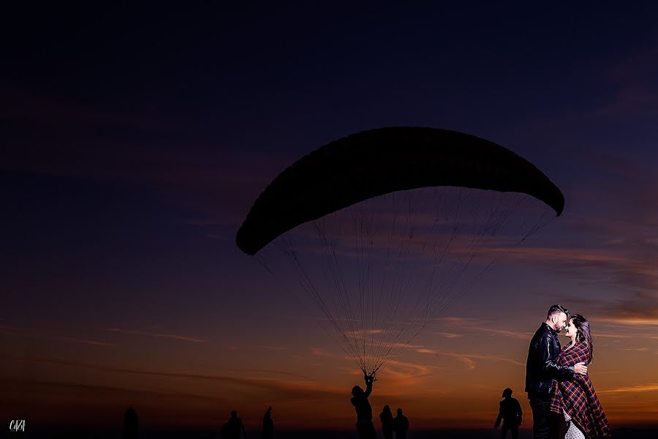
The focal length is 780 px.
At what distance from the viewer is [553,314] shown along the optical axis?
13.2 meters

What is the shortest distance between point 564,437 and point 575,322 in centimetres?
189

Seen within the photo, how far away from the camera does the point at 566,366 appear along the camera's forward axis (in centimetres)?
1284

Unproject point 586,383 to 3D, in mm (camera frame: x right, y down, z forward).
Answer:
(4242, 2690, 12891)

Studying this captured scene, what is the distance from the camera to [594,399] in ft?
42.2

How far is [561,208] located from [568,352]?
368 inches

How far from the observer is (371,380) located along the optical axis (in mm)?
21391

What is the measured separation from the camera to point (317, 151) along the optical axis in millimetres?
20062

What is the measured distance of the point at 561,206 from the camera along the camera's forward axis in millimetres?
21641

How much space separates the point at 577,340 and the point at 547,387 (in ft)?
3.04

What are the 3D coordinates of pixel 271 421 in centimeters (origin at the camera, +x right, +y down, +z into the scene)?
(-240, 846, 3278)

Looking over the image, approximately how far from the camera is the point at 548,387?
518 inches

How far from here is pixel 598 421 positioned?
1284 cm

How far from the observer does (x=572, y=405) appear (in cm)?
1292

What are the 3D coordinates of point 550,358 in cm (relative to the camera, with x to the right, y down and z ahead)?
(369, 232, 1303)
